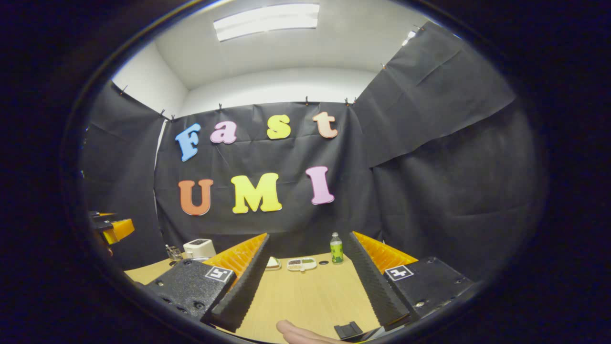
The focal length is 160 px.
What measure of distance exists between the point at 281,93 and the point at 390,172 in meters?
1.705

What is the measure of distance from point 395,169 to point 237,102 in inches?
64.52

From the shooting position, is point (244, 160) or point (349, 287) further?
point (244, 160)

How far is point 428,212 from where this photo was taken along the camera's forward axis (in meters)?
0.657

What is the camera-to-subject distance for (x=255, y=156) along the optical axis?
1.209 m

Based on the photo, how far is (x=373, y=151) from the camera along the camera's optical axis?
1251 millimetres

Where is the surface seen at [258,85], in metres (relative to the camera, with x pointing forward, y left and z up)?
(2.040, 0.798, 1.679)

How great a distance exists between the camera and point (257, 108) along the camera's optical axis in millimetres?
1328

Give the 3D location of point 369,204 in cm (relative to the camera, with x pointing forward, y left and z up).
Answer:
(116.2, -51.3, -27.4)

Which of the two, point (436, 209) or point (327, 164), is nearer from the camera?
point (436, 209)

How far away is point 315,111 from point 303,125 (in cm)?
26.6

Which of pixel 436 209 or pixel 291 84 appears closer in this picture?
pixel 436 209

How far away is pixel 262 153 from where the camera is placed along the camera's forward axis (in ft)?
4.040

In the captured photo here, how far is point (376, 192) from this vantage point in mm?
1205

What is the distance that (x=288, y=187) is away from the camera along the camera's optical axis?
1.176m

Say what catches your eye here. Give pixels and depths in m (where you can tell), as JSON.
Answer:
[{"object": "divided snack tray", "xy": [301, 263], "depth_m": 0.726}, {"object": "green bottle", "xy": [337, 248], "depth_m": 0.685}, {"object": "toaster", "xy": [199, 247], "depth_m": 0.629}, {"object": "small glass holder", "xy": [173, 252]}]

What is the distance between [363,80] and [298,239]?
2937 millimetres

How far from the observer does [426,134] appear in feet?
2.162
